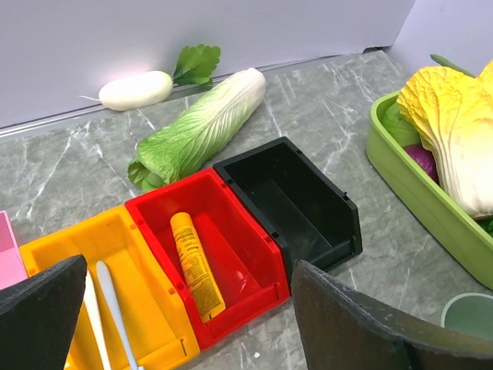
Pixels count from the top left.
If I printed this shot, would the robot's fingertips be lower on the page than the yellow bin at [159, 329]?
no
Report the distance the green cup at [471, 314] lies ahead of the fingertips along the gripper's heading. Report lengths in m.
0.070 m
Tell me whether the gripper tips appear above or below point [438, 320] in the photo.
above
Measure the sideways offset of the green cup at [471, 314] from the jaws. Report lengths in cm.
right: 25.8 cm
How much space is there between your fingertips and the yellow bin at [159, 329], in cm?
27.9 cm
